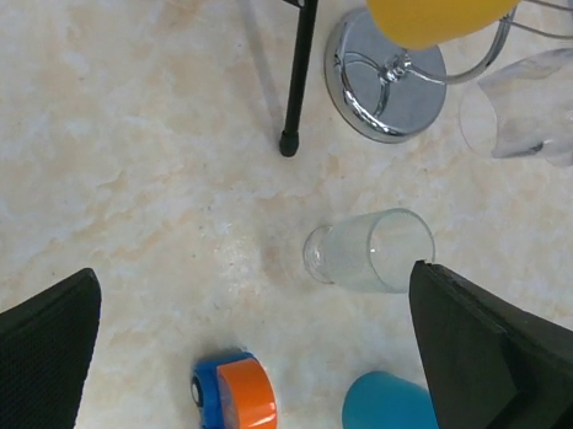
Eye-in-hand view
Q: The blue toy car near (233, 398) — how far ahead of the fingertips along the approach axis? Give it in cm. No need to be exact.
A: 7 centimetres
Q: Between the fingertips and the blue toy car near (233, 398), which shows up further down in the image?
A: the blue toy car near (233, 398)
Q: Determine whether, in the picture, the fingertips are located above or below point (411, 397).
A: above
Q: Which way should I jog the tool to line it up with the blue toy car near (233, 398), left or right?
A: left
